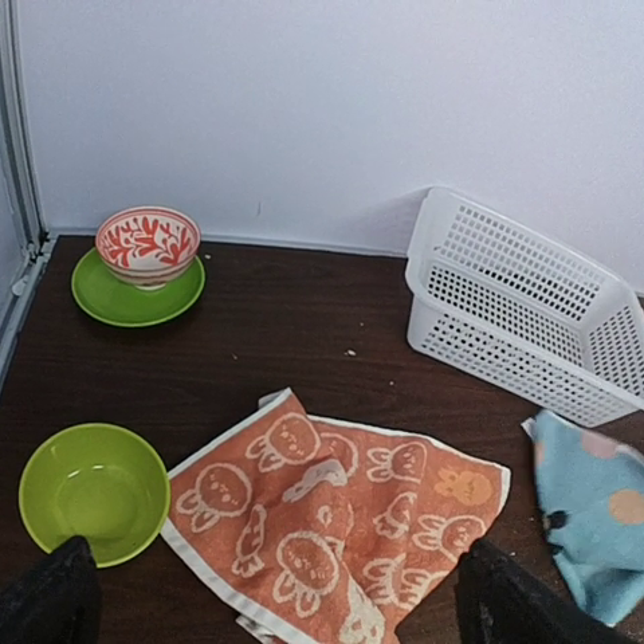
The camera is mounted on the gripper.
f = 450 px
Measuring x from the photo's centre, increasing to the left, is the green plate at pixel x=106, y=298's horizontal error positive or negative?
A. negative
B. positive
B
Mirror this picture across its vertical midline: is the green bowl at pixel x=94, y=483 now left or right of centre?
A. right
B. left
A
If the robot shifts sideways to the camera's right, does it go away from or toward the green bowl at pixel x=94, y=483?
A. away from
B. toward
A
